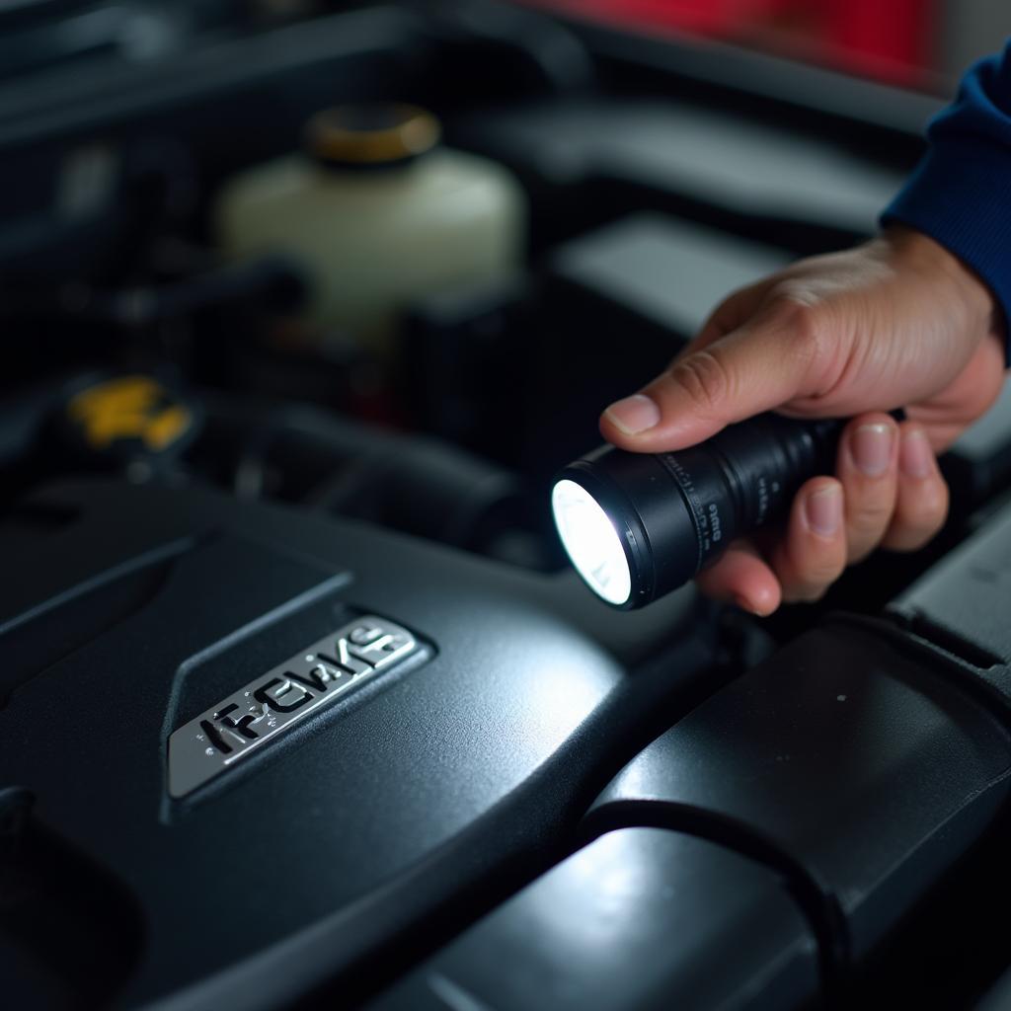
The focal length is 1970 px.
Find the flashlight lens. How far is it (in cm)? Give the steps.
Position in the image: (591, 541)
Opposite edges: (560, 480), (624, 602)
Size in pixels = √((624 − 560)² + (602 − 480)²) = 138 px
Actual size ≈ 3.6 cm
Depth = focal length × actual size / size in pixels = 1970 × 3.6 / 138 = 51.4 cm
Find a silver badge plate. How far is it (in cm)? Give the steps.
Position in the image: (284, 700)
Opposite edges: (169, 770), (399, 627)
Size in pixels = √((399 − 169)² + (770 − 627)²) = 271 px
Actual size ≈ 6.6 cm
Depth = focal length × actual size / size in pixels = 1970 × 6.6 / 271 = 48.0 cm
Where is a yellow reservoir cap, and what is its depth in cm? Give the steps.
Position in the image: (371, 133)
Opposite edges: (305, 137), (440, 129)
Size in pixels = √((440 − 305)² + (137 − 129)²) = 135 px
Actual size ≈ 5.6 cm
Depth = focal length × actual size / size in pixels = 1970 × 5.6 / 135 = 81.7 cm
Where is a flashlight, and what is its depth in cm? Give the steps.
Position in the image: (680, 503)
Opposite edges: (567, 551), (840, 431)
Size in pixels = √((840 − 567)² + (551 − 431)²) = 298 px
Actual size ≈ 7.6 cm
Depth = focal length × actual size / size in pixels = 1970 × 7.6 / 298 = 50.2 cm
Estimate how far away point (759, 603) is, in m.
0.535
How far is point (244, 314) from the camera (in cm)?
79.0
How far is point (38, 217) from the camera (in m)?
0.763
